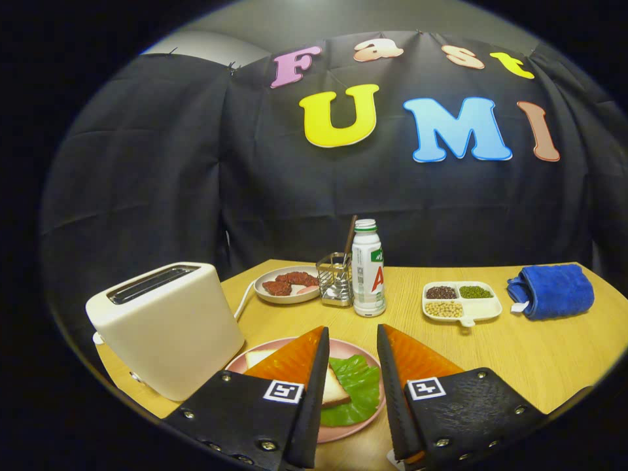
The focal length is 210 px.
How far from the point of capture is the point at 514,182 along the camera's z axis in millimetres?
461

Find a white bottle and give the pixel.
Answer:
[367, 268]

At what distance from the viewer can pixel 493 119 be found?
1.429 feet

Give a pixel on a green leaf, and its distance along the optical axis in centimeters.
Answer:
(356, 387), 19.2 centimeters

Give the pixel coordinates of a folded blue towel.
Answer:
(551, 292)

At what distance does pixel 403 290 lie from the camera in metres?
0.466

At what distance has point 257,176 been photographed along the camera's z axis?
2.773 ft

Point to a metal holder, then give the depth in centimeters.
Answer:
[335, 280], 46.1 centimeters

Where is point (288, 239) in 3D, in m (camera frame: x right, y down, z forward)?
(-0.102, 0.015, 0.838)

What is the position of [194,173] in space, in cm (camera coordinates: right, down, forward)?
(-55.4, -32.1, 82.4)

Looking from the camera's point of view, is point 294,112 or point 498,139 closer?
point 498,139

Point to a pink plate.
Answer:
[335, 434]

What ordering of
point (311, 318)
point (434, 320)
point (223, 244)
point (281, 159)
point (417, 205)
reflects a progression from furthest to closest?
point (223, 244), point (281, 159), point (417, 205), point (311, 318), point (434, 320)

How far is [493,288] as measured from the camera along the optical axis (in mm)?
362

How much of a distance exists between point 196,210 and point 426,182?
92.1 cm

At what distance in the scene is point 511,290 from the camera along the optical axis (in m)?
0.302

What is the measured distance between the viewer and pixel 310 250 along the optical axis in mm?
806

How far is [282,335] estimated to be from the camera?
1.186 feet

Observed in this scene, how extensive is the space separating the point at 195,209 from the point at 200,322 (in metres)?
0.761

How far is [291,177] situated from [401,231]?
45.9cm

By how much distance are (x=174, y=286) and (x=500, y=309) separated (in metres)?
0.523

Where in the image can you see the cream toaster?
(167, 327)

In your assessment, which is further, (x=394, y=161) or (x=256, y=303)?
(x=394, y=161)
